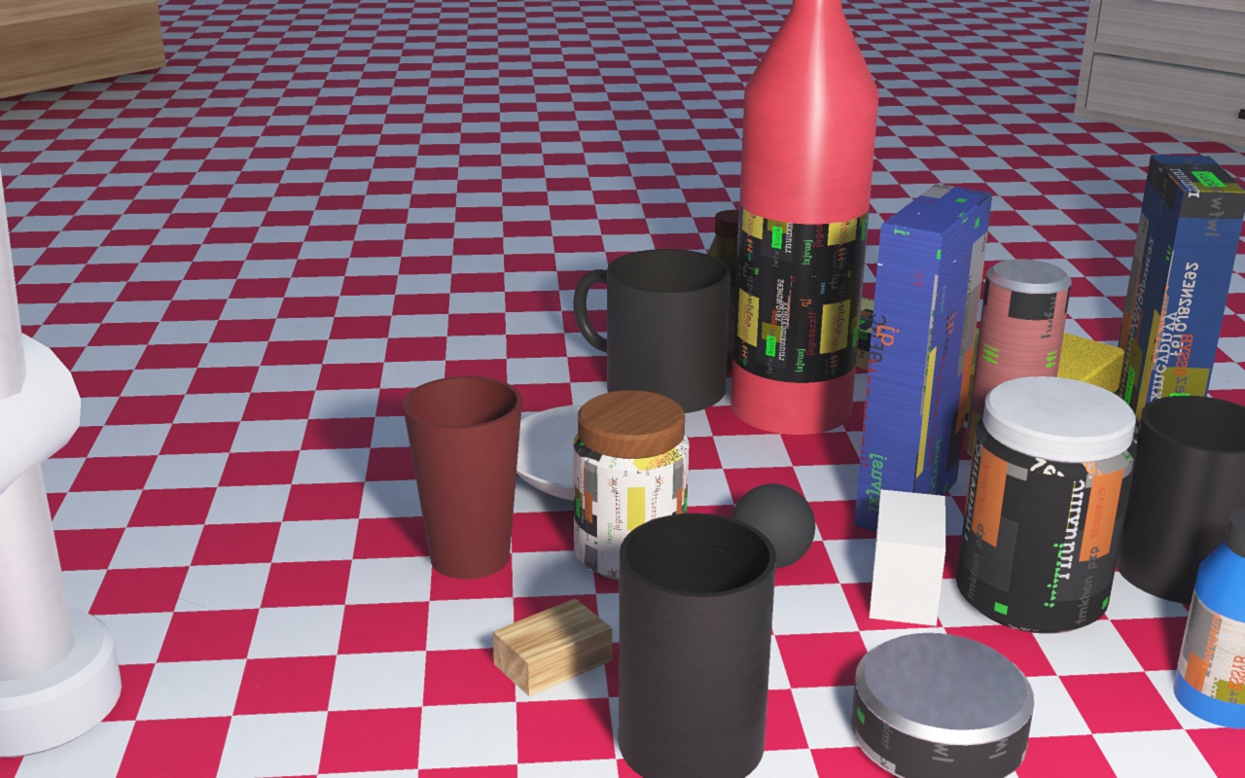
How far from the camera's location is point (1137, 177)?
1550 mm

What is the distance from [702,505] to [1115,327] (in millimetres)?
463

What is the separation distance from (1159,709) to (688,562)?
0.839ft

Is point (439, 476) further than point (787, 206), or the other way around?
point (787, 206)

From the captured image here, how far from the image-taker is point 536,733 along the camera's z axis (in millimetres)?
699

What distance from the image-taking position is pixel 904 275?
0.799m

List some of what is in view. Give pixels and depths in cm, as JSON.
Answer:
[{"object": "ball", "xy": [779, 519], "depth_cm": 80.7}, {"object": "box", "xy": [1179, 278], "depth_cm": 94.6}]

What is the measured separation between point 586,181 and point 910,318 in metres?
0.769

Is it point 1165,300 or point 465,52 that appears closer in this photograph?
point 1165,300

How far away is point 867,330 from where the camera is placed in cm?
108.2

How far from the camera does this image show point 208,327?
3.798ft

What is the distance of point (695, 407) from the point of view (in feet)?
3.353

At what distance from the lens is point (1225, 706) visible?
70.2 centimetres

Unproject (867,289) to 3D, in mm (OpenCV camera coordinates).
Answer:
(215, -88, 1243)

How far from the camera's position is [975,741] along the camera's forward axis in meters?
0.648

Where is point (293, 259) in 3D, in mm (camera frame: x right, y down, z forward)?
(-303, -120, 1303)

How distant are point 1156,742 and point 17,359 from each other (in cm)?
56.9

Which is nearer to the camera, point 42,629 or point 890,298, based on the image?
point 42,629
